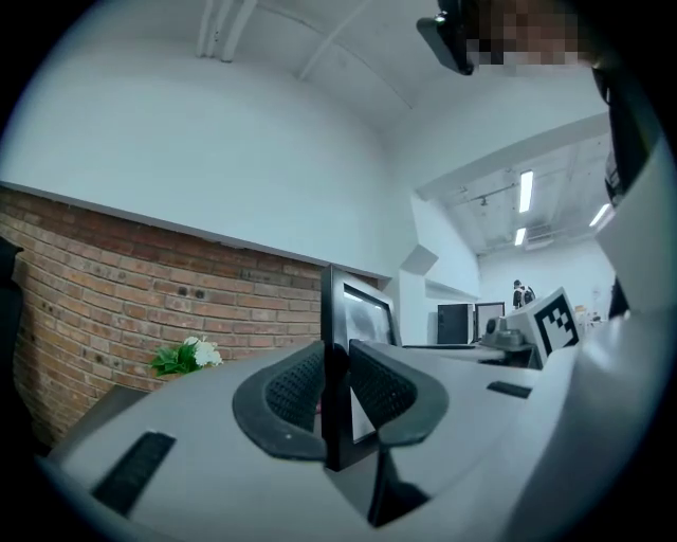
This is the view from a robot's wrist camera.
What is the distance between the camera and the surface at <394, 192>?
1) 9.350 meters 2) 2.369 meters 3) 1.192 meters 4) 4.706 meters
=> 3
Give the 3D distance separating the surface at <253, 363> and the surface at <258, 199>.
1) 1.269 meters 2) 0.714 meters
=> 2
Of the surface at <469, 245> and the surface at <253, 363>, which is a longer way from the camera?
1) the surface at <469, 245> 2) the surface at <253, 363>
=> 1
